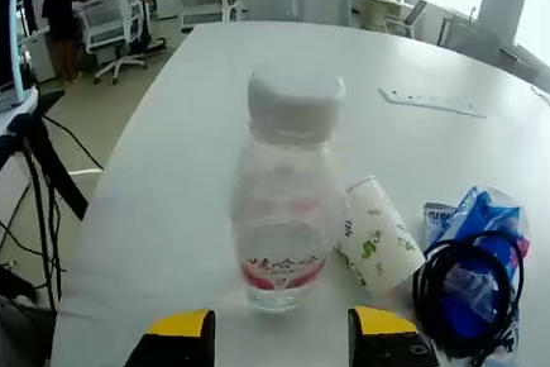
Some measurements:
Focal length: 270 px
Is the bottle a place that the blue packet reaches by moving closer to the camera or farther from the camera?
Closer

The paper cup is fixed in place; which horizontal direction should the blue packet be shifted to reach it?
Left

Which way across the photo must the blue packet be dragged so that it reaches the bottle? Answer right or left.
Left

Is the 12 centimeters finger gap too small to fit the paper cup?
No

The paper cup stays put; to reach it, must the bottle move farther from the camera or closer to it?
Farther

